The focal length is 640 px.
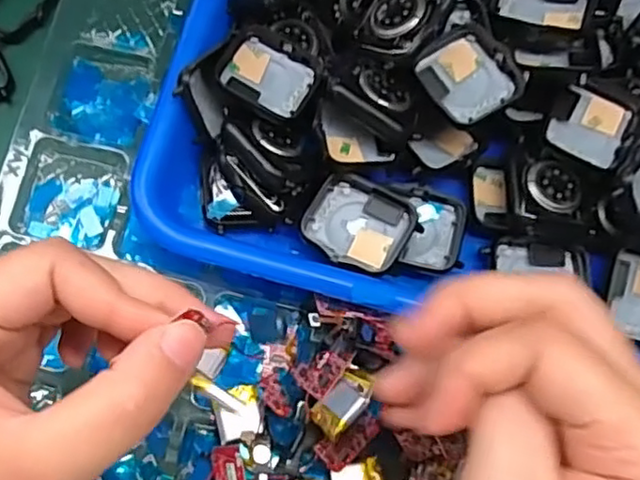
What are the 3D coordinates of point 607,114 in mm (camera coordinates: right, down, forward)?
(122, -55, 322)

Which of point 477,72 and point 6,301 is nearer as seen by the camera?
point 6,301

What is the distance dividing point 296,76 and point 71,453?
0.648ft

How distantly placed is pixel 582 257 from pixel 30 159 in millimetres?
250

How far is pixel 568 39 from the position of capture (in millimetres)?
325

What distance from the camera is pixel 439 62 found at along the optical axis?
12.13 inches

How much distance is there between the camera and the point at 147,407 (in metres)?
0.149

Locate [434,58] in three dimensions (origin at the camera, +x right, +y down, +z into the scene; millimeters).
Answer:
(47, -80, 308)

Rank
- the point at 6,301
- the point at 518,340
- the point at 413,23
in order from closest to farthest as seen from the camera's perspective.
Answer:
the point at 6,301 → the point at 518,340 → the point at 413,23

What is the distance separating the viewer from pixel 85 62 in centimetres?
30.8

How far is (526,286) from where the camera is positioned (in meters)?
0.198

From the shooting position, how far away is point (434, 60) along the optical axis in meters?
0.308

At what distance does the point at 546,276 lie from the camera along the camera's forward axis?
0.653 ft

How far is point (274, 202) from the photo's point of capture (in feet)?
0.900

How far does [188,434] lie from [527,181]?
0.590 feet

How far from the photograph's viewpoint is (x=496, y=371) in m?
0.179

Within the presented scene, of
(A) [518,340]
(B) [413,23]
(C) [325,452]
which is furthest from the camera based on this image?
(B) [413,23]

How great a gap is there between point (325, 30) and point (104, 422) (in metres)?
0.217

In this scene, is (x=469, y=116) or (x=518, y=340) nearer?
(x=518, y=340)

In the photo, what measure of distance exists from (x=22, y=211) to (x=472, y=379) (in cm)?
20.4

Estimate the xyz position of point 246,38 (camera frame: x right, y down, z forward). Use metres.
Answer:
(-0.034, -0.088, 0.286)

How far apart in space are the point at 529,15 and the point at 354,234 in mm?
134

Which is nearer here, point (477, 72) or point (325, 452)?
point (325, 452)
